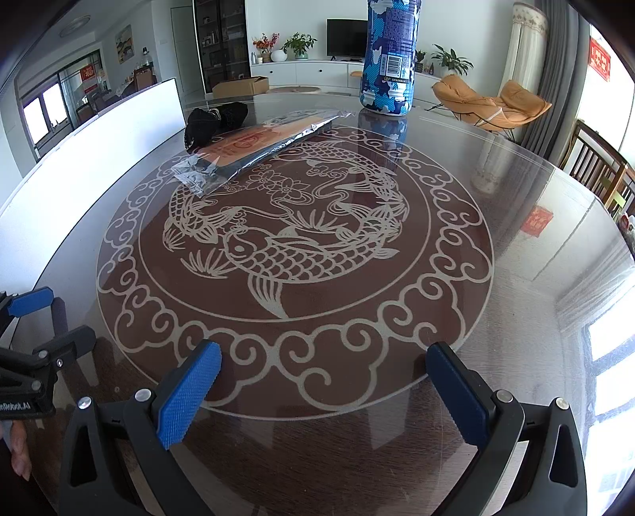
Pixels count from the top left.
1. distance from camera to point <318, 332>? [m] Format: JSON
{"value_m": 0.121}
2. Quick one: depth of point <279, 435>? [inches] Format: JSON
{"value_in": 3.6}
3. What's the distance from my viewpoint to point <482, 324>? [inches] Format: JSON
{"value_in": 4.8}
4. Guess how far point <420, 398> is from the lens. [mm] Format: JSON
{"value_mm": 100}
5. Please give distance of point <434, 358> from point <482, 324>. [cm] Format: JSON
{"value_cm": 5.0}
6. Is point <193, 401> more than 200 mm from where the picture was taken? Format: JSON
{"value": false}
